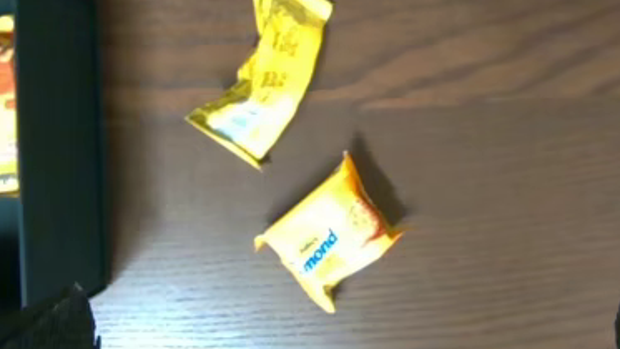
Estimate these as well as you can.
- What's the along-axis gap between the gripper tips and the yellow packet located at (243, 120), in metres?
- 0.202 metres
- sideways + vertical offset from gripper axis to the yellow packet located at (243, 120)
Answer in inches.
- Left by 2.3 inches, then down by 1.9 inches
